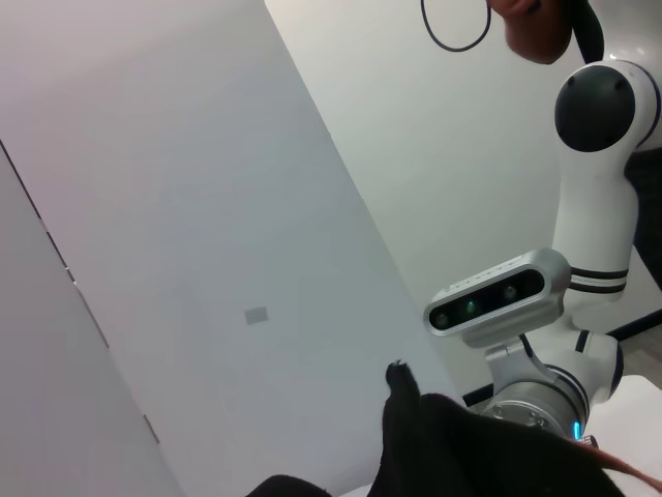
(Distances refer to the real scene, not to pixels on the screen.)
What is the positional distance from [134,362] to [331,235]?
13.07 inches

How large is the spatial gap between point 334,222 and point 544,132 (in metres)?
1.123

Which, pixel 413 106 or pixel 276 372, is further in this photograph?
pixel 413 106

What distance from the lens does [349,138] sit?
1831 millimetres

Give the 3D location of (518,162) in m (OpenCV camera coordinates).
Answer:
(0.556, -0.256, 1.812)

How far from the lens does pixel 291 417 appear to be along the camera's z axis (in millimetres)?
906

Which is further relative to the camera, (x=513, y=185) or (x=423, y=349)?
(x=513, y=185)

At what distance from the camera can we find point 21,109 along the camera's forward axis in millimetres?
894

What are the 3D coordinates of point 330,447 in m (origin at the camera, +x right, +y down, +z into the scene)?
(0.009, 0.282, 0.907)

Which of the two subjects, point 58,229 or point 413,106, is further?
point 413,106

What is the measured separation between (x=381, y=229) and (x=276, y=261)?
98.3 cm

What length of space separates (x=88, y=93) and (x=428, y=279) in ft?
3.908

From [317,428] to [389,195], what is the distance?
1042 millimetres

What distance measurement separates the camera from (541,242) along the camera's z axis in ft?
6.014

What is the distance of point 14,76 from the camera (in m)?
0.894

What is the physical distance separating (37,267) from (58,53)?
0.996 feet

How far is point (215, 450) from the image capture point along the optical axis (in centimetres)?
90.2

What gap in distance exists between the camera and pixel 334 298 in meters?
0.907

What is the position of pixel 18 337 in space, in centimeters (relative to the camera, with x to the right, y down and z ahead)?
(-37.3, 10.4, 77.5)

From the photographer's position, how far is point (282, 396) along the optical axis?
2.971ft

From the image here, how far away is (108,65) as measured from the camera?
0.896 meters
